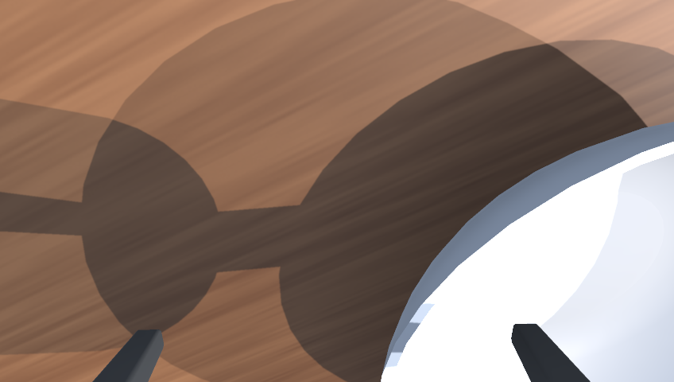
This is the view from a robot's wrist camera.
The sideways and vertical offset from the gripper's axis to the surface at <546, 6> is 0.052 m right and 0.082 m up.
The alignment correction needed for the surface at <341, 219> in the gripper's own frame is 0.001 m right and 0.020 m up.
The bowl at <555, 273> lies roughly 0.090 m from the fingertips.
Relative to my fingers, the surface at <288, 43> is on my left.
The depth at the surface at <288, 43> is 0.107 m.
